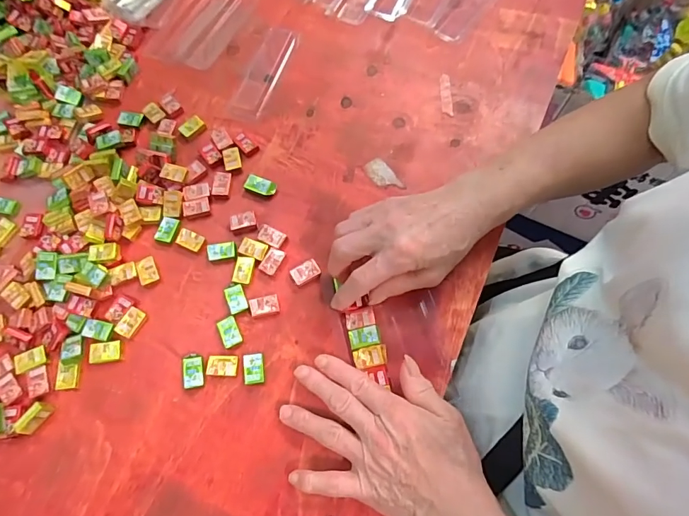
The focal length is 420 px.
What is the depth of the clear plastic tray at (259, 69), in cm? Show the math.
Edge pixels: (284, 29), (240, 118)
Actual size ≈ 11.2 cm
Size in pixels = √((284 − 240)² + (118 − 29)²) = 99 px
Distance from the camera = focal length × actual size ÷ size in pixels = 420 × 11.2 ÷ 99 = 47.5 cm
